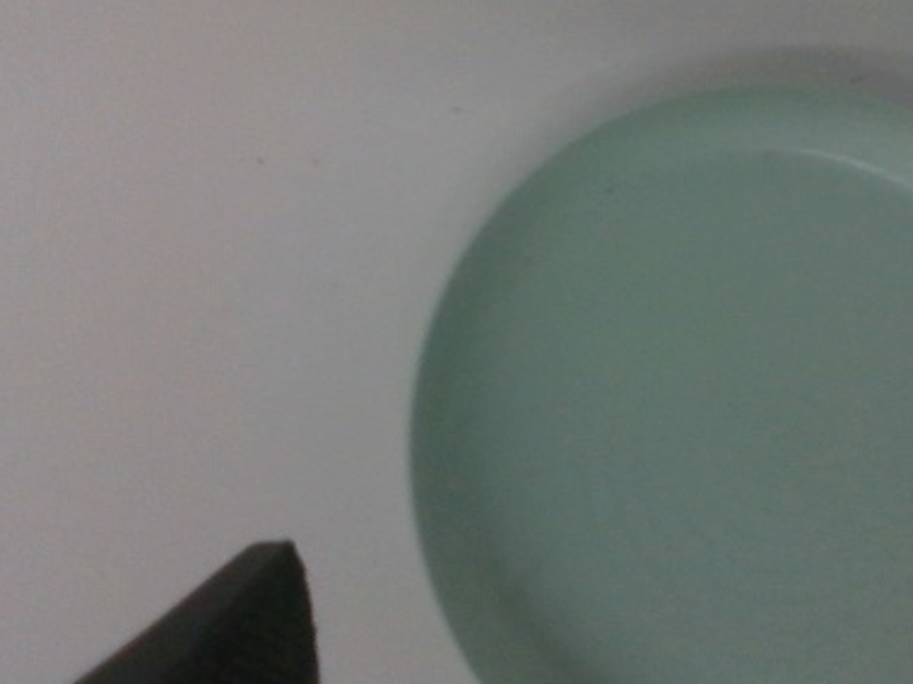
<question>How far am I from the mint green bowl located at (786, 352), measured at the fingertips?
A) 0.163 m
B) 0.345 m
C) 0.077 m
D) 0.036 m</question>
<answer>A</answer>
